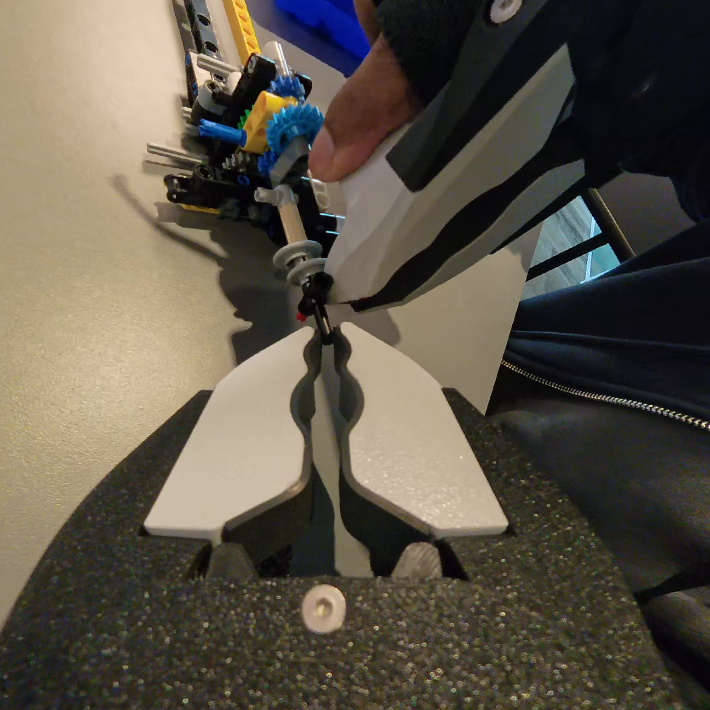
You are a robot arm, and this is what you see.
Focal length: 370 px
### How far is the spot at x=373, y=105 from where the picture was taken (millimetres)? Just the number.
97

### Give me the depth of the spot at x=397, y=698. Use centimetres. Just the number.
4.2

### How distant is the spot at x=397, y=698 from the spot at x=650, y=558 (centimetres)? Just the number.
20.3

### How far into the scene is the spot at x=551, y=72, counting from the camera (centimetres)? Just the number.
8.3

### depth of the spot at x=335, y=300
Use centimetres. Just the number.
13.6

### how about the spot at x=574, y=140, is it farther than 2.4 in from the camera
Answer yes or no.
yes

